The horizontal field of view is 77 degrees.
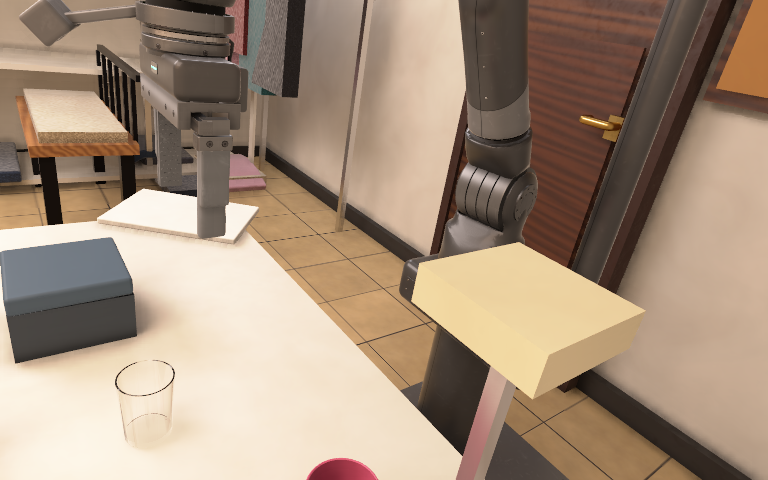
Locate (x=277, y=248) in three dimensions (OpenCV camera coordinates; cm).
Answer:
(-59.8, 4.8, 272.5)

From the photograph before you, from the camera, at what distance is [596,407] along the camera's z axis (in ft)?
6.303

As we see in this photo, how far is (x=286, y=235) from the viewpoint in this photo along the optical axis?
289.6 cm

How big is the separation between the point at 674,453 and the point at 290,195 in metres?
2.697

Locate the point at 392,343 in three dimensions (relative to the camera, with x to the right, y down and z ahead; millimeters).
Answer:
(37, 446, 2091)

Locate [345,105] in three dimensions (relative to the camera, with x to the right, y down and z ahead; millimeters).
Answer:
(-253, -884, 3187)

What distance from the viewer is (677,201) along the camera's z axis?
165.9 cm

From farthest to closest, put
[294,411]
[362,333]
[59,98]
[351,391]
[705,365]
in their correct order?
[59,98], [362,333], [705,365], [351,391], [294,411]

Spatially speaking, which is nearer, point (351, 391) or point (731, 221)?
point (351, 391)

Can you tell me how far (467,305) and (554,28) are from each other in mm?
1757

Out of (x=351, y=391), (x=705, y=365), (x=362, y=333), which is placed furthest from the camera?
(x=362, y=333)

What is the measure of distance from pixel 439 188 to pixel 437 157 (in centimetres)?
16.3

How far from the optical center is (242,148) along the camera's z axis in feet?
13.549

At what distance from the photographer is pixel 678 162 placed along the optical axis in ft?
5.383

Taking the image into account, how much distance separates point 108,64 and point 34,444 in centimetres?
260.9

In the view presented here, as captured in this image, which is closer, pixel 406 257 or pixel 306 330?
pixel 306 330

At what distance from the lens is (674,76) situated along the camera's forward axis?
73.5 centimetres

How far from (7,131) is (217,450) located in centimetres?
352.9

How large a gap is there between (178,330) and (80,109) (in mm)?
2268

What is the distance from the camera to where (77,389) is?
2.214 feet

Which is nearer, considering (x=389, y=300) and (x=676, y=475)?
(x=676, y=475)

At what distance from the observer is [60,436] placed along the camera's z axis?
0.603 metres

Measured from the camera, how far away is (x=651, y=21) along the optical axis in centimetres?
155.0
